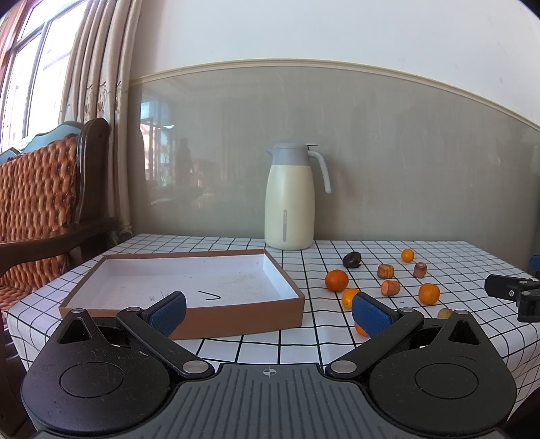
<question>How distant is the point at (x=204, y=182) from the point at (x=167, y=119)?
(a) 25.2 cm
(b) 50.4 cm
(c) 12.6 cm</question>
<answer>a</answer>
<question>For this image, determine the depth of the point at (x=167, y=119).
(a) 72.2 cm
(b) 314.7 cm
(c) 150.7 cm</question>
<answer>a</answer>
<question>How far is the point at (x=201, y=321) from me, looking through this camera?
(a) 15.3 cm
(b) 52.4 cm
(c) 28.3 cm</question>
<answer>c</answer>
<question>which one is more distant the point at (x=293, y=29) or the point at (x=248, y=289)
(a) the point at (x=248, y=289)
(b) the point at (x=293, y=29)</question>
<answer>b</answer>
